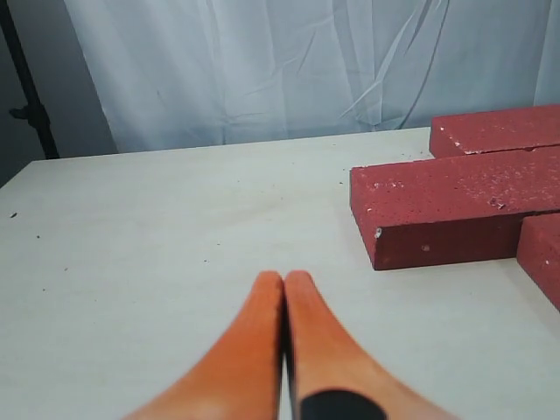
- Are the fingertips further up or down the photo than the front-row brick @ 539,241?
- The fingertips are further down in the photo.
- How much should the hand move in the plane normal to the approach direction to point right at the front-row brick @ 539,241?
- To line the gripper up with the front-row brick @ 539,241 in its own frame, it should move 21.4 cm right and 9.3 cm down.
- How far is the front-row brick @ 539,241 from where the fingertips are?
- The fingertips are 32.2 cm from the front-row brick @ 539,241.
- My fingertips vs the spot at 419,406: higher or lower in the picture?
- In the picture, the fingertips appear higher than the spot at 419,406.
